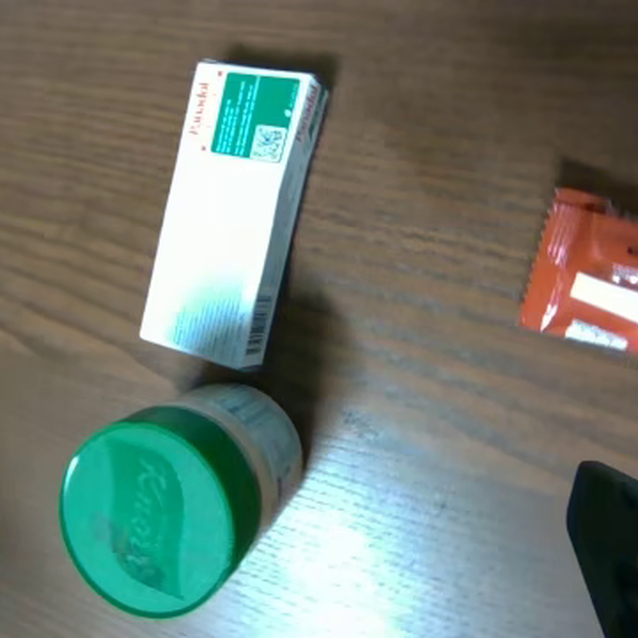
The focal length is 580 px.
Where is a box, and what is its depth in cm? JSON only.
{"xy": [254, 117], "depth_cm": 22.8}
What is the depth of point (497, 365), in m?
0.226
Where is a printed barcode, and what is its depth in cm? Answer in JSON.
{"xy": [261, 316], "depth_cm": 23.7}
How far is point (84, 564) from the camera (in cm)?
19.4
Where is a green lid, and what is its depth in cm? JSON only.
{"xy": [158, 502], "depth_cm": 18.3}
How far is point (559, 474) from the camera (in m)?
0.221
